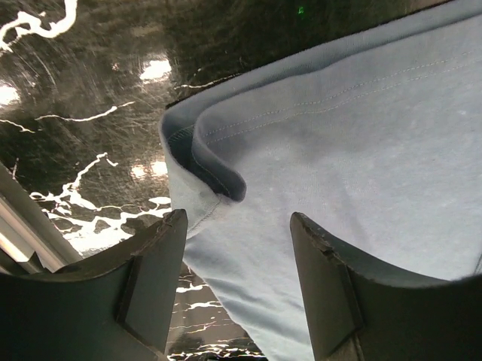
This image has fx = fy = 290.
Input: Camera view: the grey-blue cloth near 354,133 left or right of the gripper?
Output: Hmm, right.
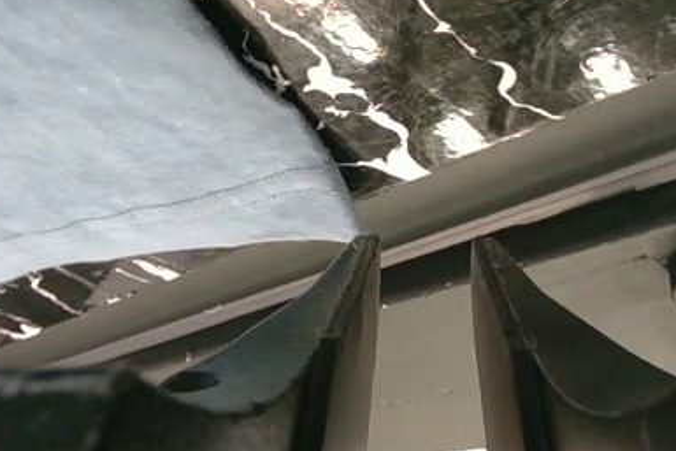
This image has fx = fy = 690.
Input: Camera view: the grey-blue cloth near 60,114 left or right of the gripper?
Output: Hmm, left.
